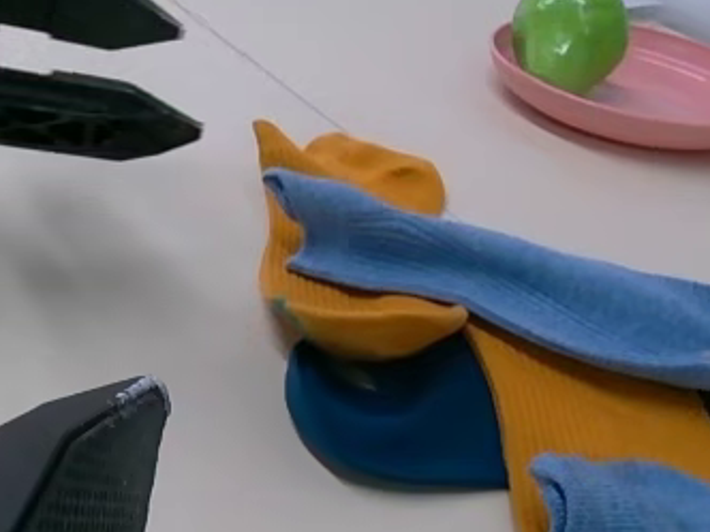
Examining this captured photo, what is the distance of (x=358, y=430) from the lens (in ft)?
0.881

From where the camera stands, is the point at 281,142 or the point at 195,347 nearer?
the point at 195,347

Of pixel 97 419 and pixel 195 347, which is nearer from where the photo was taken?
pixel 97 419

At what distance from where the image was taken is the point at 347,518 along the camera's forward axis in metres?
0.245

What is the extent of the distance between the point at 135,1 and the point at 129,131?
64 mm

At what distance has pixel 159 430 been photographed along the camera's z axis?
0.100m

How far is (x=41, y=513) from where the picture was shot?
6.7cm

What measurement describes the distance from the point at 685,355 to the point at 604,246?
0.102m

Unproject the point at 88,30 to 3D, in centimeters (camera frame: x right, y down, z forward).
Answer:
(-10.3, -9.0, 33.1)

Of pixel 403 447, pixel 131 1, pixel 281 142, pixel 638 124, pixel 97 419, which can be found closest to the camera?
pixel 97 419

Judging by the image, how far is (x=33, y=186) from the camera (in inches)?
14.99

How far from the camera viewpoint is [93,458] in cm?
7.8

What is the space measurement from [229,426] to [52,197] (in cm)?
16.0

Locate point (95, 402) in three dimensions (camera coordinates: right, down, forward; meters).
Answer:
(-0.027, 0.014, 0.087)

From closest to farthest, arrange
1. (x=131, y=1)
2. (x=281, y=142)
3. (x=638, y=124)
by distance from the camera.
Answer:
(x=131, y=1) < (x=281, y=142) < (x=638, y=124)

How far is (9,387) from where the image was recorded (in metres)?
0.275

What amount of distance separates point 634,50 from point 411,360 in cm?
42.7

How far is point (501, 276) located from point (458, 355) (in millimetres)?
50

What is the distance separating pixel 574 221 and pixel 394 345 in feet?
0.579

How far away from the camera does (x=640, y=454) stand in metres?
0.269

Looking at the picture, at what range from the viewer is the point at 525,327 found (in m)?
0.311

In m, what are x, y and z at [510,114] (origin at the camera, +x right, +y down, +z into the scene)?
(0.097, -0.095, 0.531)

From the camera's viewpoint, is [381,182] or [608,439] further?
[381,182]
